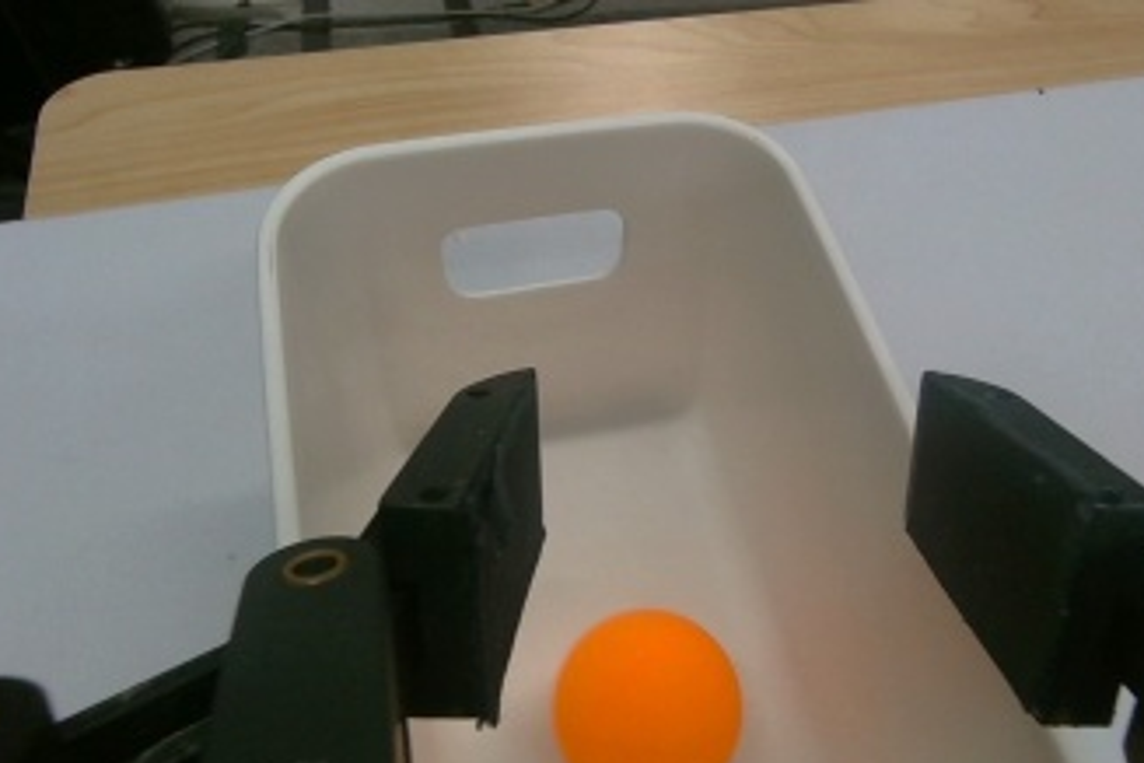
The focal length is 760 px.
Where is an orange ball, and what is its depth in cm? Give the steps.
Location: (648, 708)
Edges: (558, 710), (739, 710)
Size in the image = 739 − 558 = 181 px
Physical size ≈ 4.2 cm
Depth = focal length × physical size / size in the image = 760 × 4.2 / 181 = 17.6 cm
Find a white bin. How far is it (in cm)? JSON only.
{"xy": [725, 400], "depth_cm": 20.2}
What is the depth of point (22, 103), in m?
1.177
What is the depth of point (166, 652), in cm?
19.3
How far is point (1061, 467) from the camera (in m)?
0.075
